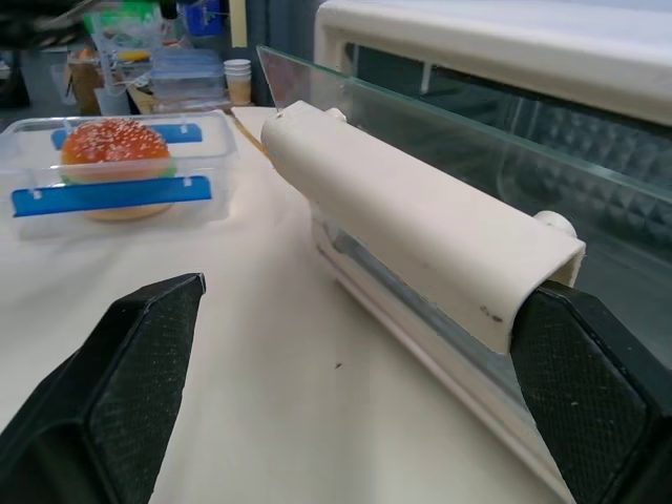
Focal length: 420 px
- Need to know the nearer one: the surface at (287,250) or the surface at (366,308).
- the surface at (366,308)
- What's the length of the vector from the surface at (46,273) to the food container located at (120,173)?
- about 9.4 centimeters
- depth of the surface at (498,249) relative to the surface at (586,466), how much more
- about 2.2 centimeters
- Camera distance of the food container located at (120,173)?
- about 33.0 centimeters
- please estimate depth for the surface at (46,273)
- about 31.2 centimeters
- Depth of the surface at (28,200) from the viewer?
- about 31.5 centimeters
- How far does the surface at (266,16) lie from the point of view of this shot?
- about 89.0 centimeters
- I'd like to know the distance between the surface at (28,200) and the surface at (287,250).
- about 20.2 centimeters
